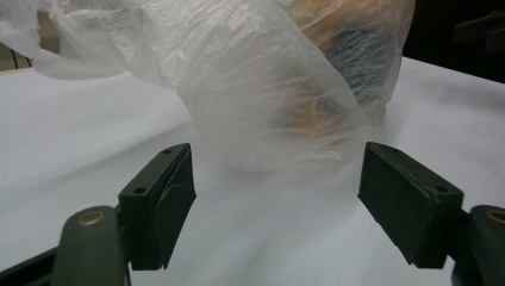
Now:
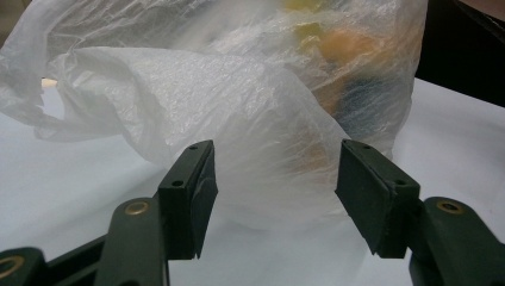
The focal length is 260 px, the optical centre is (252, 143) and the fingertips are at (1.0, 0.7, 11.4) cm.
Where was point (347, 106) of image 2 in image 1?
[333, 47]
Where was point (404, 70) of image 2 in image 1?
[389, 12]
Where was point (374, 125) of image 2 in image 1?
[362, 67]
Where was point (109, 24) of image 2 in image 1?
out of view
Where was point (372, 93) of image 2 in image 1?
[358, 34]
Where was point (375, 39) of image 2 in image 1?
out of view
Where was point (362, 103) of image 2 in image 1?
[349, 44]
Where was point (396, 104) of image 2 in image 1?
[383, 46]
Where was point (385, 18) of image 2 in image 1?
out of view
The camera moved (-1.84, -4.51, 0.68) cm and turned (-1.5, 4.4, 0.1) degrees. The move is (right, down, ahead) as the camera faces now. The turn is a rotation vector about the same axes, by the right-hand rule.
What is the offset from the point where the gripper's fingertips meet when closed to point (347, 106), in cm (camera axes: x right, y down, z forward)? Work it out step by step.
Same point in image 1: (333, 47)
Lens distortion: small
Corrected for the turn = (333, 47) rotated by (1.5, -4.4, -0.1) degrees = (312, 41)
Disparity in y = 41 − 106 = -65 px
Pixels from centre = 41 − 143 = -102 px
Depth = (focal length × move down − pixels from centre × move ahead) / disparity = (260 × (-4.51) − (-102) × 0.68) / (-65) = (-1172.6 − (-69.36)) / (-65) = -1103.24 / (-65) = 17.0 cm
Right of the camera = (x − centre x) × depth / focal length = (347 − 252) × 17.0 / 260 = 6.2 cm
Down from the camera = (y − centre y) × depth / focal length = (106 − 143) × 17.0 / 260 = -2.4 cm
Offset = (right, down, depth) − fingertips = (6.2, -2.4, 17.0) − (1.0, 0.7, 11.4) = (5.2, -3.1, 5.6) cm
Between the fingers? no
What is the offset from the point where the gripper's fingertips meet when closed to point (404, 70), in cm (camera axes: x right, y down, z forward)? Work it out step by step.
Same point in image 1: (389, 12)
Lens distortion: small
Corrected for the turn = (389, 12) rotated by (1.5, -4.4, -0.1) degrees = (366, 8)
Disparity in y = 8 − 70 = -62 px
Pixels from centre = 8 − 143 = -135 px
Depth = (focal length × move down − pixels from centre × move ahead) / disparity = (260 × (-4.51) − (-135) × 0.68) / (-62) = (-1172.6 − (-91.8)) / (-62) = -1080.8 / (-62) = 17.4 cm
Right of the camera = (x − centre x) × depth / focal length = (404 − 252) × 17.4 / 260 = 10.2 cm
Down from the camera = (y − centre y) × depth / focal length = (70 − 143) × 17.4 / 260 = -4.9 cm
Offset = (right, down, depth) − fingertips = (10.2, -4.9, 17.4) − (1.0, 0.7, 11.4) = (9.2, -5.6, 6.0) cm
Between the fingers? no
